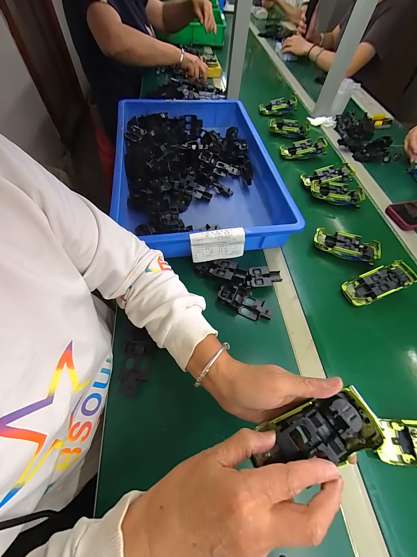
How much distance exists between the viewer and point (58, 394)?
0.22 meters

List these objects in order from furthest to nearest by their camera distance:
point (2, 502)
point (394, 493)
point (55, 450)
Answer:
point (394, 493) > point (55, 450) > point (2, 502)

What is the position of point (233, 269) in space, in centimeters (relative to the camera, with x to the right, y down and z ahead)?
(4.8, -1.8, 42.8)

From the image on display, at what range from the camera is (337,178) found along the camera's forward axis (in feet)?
2.01

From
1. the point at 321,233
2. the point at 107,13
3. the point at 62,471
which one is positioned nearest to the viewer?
the point at 62,471

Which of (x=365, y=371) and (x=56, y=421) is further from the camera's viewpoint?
(x=365, y=371)

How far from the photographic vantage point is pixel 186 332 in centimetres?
28.0

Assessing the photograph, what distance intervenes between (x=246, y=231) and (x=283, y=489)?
349 millimetres

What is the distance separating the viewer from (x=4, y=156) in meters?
0.18

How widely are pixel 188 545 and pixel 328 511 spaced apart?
0.352 feet

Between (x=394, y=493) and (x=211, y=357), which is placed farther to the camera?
(x=394, y=493)

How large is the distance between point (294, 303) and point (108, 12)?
1047 mm

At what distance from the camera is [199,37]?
48.73 inches

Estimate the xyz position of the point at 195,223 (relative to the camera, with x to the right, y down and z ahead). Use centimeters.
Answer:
(-3.1, -13.2, 53.9)

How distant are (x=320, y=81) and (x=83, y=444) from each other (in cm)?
150.1

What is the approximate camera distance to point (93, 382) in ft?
0.98

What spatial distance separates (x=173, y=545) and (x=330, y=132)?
1.09m

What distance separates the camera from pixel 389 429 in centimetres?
33.6

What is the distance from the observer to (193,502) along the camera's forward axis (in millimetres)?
175

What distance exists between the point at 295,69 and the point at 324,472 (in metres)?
1.77

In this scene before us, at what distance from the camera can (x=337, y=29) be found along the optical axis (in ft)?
4.20

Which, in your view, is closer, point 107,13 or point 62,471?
point 62,471

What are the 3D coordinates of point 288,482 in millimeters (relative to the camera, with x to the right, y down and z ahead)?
(63, 159, 175)
